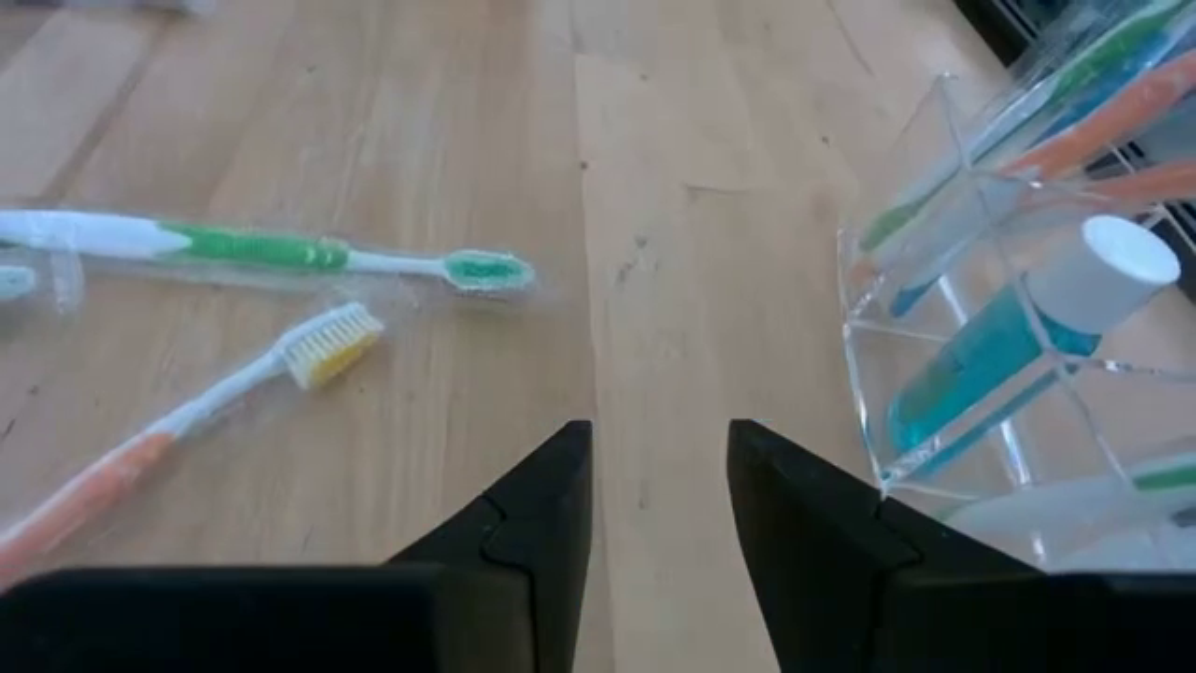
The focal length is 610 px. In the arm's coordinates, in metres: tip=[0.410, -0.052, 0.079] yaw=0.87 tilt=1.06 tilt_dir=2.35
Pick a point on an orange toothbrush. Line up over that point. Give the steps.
Orange toothbrush: at (176, 434)
Where the gripper would land: (592, 581)
Gap right in the image ~ -0.121 m
Gap up in the image ~ 0.032 m
Image right, in the arm's axes = (cos(yaw), sin(yaw)) = (cos(0.87), sin(0.87)) = (0.645, 0.764)
Image up, in the arm's axes = (-sin(yaw), cos(yaw)) = (-0.764, 0.645)
Move = gap right * image right + gap up * image up = -0.121 * (0.645, 0.764) + 0.032 * (-0.764, 0.645) = (-0.102, -0.072) m
Goal = tip + move = (0.410, -0.052) + (-0.102, -0.072) = (0.308, -0.124) m
Length of the move = sqrt((-0.102)**2 + (-0.072)**2) = 0.125 m
Lined up before moving (within 0.02 m)? 0.125 >= 0.02, so no
